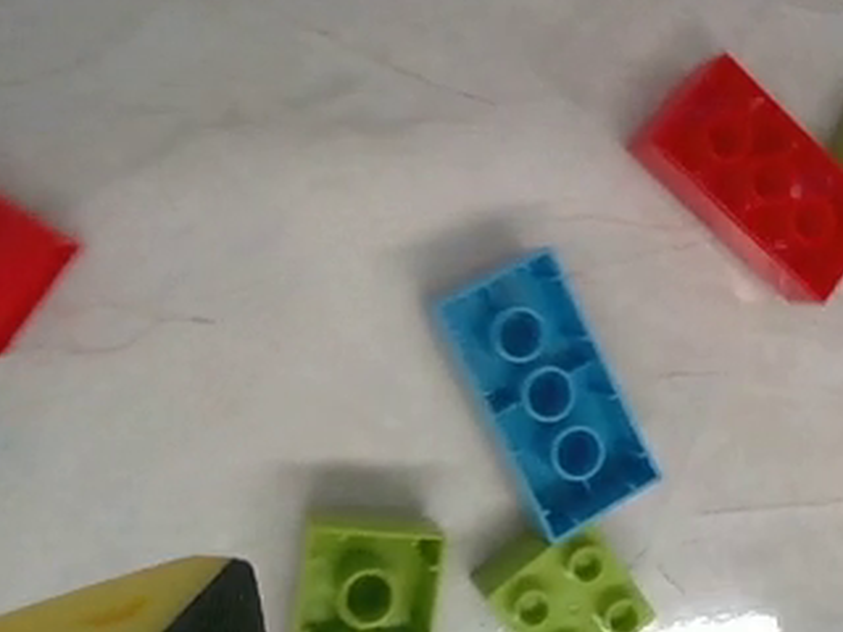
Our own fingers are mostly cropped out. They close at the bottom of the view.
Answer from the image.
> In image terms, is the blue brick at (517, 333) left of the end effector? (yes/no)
Yes
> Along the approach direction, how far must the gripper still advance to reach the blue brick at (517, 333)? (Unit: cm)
About 14.3 cm
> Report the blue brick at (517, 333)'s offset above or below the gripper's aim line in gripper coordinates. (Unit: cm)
6.1 cm down
